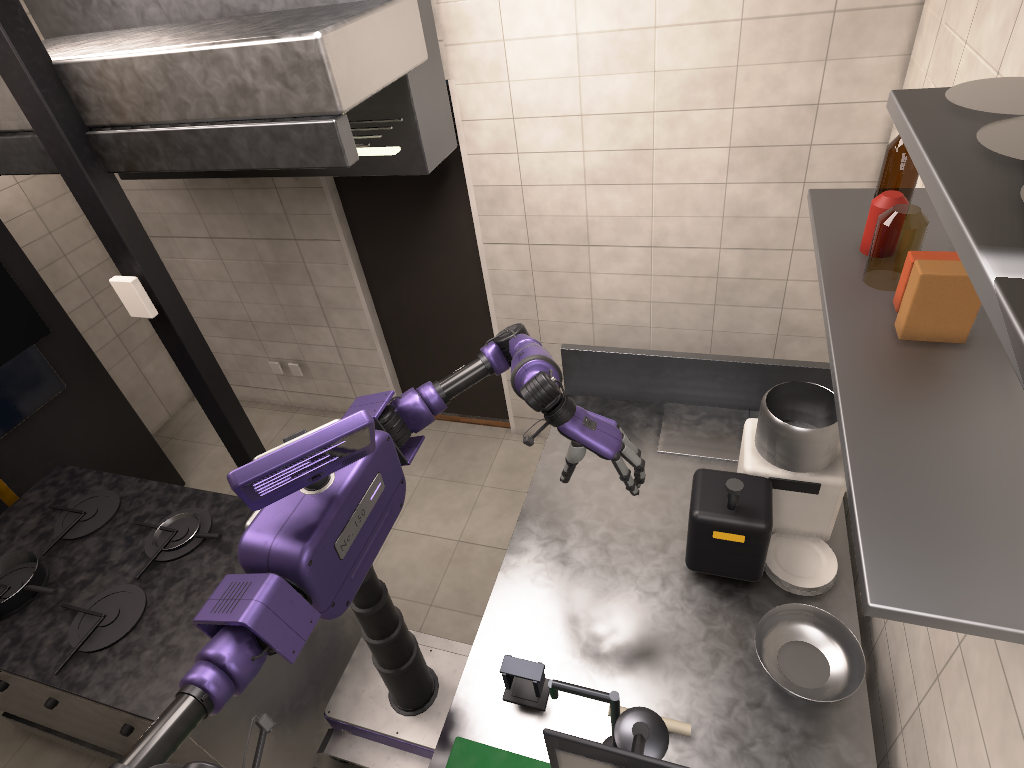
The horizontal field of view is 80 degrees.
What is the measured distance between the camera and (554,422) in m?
1.603

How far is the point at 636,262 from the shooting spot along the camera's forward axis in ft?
9.508

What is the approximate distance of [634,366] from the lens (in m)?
2.567

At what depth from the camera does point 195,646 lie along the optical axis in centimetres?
205.7

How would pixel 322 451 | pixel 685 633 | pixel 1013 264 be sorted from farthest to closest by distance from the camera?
pixel 685 633, pixel 322 451, pixel 1013 264

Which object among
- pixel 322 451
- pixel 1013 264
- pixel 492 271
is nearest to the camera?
pixel 1013 264

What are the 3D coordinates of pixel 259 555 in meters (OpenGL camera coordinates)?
(-0.625, -0.424, -1.500)

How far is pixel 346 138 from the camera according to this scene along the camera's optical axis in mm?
1895

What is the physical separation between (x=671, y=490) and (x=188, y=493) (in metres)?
2.037

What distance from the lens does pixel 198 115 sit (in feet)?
6.509

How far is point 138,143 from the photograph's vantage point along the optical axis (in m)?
2.105

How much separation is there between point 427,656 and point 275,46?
7.520ft

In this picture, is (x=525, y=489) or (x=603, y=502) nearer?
(x=603, y=502)

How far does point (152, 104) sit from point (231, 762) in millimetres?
2227

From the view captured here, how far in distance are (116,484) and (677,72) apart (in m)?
2.961

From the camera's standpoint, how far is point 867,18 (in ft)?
6.765

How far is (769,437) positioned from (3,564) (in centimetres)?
290.0

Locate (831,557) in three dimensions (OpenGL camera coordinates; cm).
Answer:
(102.2, -55.5, -194.1)

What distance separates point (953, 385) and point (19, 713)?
11.974 feet

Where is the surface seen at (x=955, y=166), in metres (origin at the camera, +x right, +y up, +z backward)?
(0.548, 0.269, -0.750)

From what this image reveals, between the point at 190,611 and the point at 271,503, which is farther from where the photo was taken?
the point at 190,611

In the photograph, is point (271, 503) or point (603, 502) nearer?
point (271, 503)

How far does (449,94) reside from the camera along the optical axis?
107.04 inches
